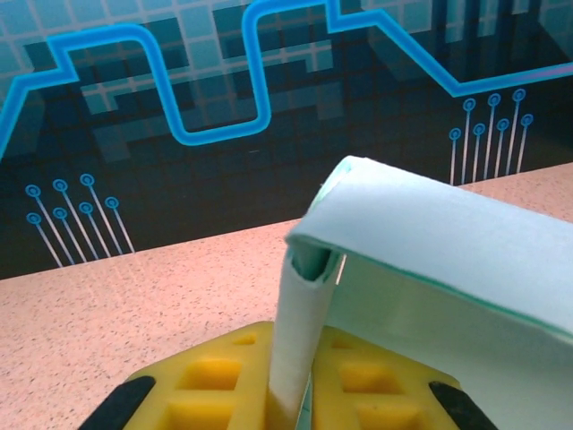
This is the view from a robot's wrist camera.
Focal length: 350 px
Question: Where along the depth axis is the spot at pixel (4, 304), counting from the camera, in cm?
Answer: around 46.5 cm

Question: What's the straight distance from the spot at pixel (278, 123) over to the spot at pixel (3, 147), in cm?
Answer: around 35.3 cm

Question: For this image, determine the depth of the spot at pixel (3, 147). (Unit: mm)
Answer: around 438 mm

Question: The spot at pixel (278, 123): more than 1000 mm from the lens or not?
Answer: no

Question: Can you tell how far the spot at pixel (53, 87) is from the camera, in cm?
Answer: around 41.4 cm

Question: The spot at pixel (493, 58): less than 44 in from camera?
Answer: yes

